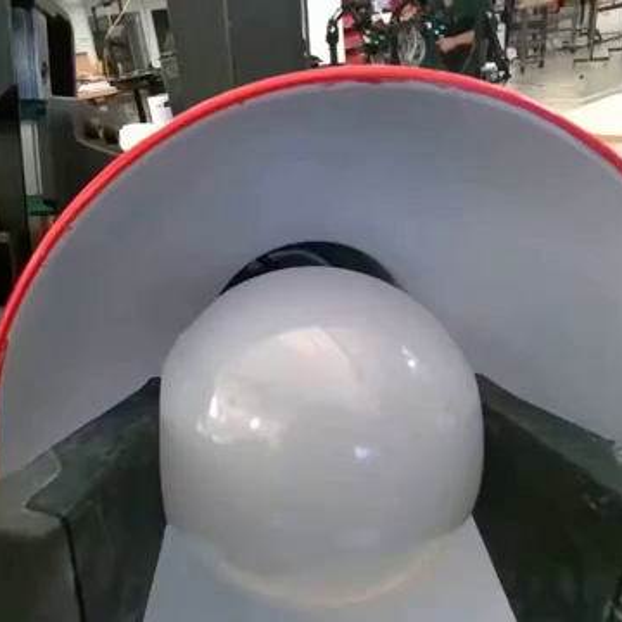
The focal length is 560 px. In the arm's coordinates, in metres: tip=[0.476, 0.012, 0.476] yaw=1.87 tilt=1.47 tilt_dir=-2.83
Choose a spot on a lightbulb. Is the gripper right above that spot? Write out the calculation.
Lightbulb: at (320, 406)
Spot straight below the gripper: (322, 405)
Error right in the picture ≈ 0.001 m
Error up in the picture ≈ -0.025 m
Picture right, in the arm's axes = (cos(yaw), sin(yaw)) = (cos(1.87), sin(1.87)) = (-0.295, 0.956)
Picture up, in the arm's axes = (-sin(yaw), cos(yaw)) = (-0.956, -0.295)
Move = error right * picture right + error up * picture up = 0.001 * (-0.295, 0.956) + (-0.025) * (-0.956, -0.295) = (0.024, 0.008) m
Target = tip + move = (0.476, 0.012) + (0.024, 0.008) = (0.500, 0.020) m
Length of the move = sqrt(0.024^2 + 0.008^2) = 0.025 m
Lined up (within 0.02 m)? 0.025 >= 0.02, so no
